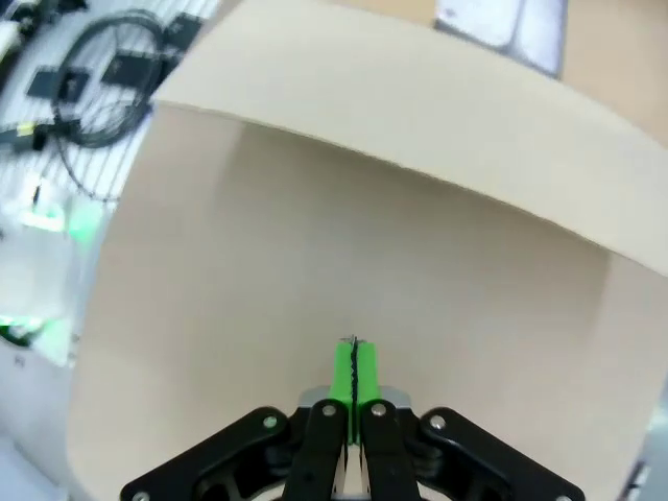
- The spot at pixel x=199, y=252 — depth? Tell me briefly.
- Roughly 30.2 centimeters.
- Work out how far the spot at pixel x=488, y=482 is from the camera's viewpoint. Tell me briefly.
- Somewhere near 7.7 centimeters.
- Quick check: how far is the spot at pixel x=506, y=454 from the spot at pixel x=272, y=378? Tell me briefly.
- Roughly 23.9 centimeters.
